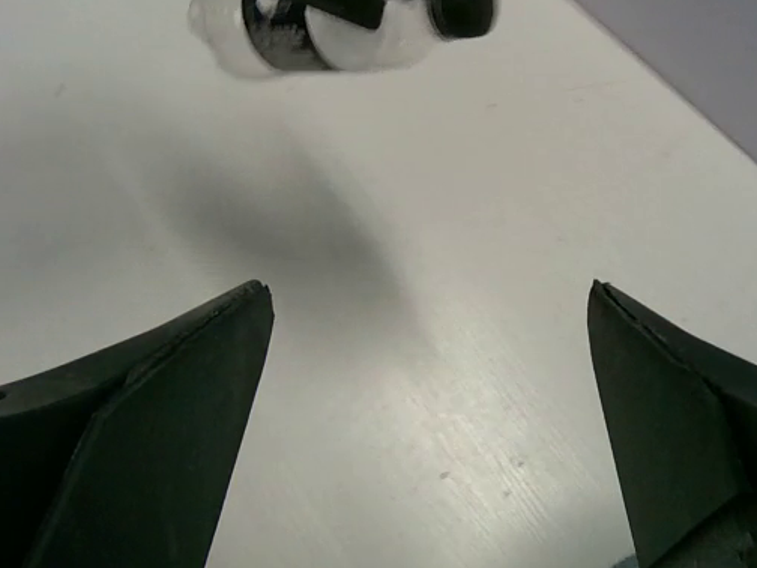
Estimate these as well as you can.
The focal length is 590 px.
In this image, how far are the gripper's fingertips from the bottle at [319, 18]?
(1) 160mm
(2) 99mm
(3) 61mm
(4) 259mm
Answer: 1
